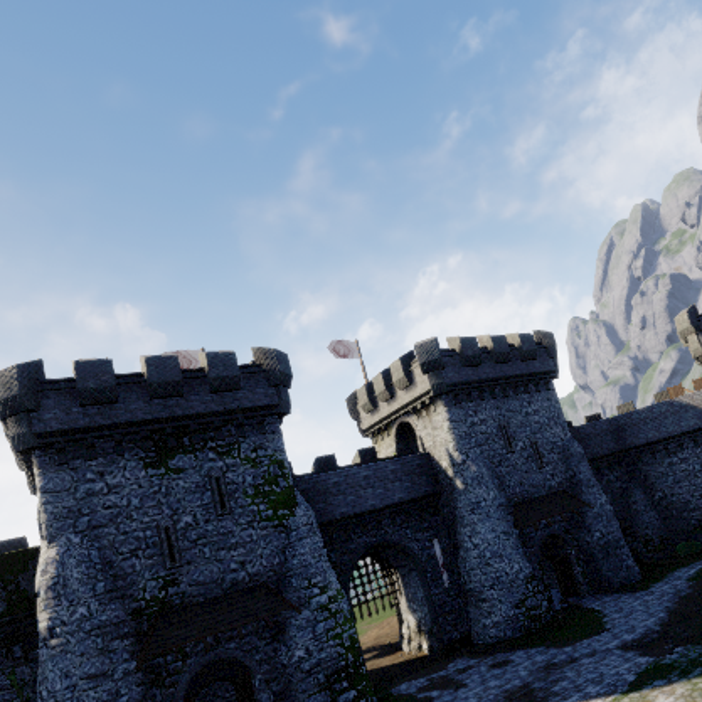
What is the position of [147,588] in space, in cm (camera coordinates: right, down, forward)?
(-795, 953, 2185)

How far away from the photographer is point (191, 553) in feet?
75.4

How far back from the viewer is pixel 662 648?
710 inches

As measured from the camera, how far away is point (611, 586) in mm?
29944

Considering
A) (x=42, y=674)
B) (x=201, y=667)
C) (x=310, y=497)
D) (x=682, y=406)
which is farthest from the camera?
(x=682, y=406)

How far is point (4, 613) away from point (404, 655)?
66.7 ft

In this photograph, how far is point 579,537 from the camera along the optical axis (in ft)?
103

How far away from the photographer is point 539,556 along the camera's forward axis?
97.6 feet

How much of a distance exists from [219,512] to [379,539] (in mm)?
10017

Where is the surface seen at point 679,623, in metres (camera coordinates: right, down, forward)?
(14.06, 11.70, 20.42)

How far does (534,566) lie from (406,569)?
7.65 metres

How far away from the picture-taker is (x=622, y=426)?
124 feet

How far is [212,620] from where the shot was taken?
21.6 meters

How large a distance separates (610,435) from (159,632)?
31754 mm

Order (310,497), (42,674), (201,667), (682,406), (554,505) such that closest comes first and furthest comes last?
(42,674), (201,667), (310,497), (554,505), (682,406)

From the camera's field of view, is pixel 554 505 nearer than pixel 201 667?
No

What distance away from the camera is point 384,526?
30322 millimetres

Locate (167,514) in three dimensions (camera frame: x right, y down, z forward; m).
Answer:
(-7.53, 6.96, 23.26)

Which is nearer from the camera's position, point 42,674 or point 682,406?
point 42,674

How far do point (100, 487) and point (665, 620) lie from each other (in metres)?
24.8

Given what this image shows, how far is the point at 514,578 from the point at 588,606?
4.88 meters

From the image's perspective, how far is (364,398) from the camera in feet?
124

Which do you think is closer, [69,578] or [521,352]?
[69,578]
